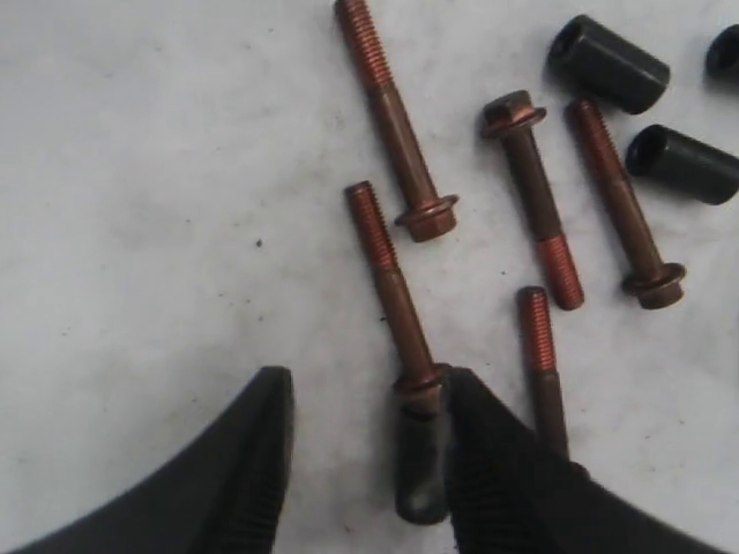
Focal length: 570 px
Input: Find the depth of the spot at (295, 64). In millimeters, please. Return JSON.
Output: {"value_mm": 165}
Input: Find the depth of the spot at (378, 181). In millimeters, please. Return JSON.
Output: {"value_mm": 176}
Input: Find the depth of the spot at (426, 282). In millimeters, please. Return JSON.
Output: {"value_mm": 184}
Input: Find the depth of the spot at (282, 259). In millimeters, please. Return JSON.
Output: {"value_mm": 172}
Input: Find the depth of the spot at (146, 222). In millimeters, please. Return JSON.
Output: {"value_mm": 161}
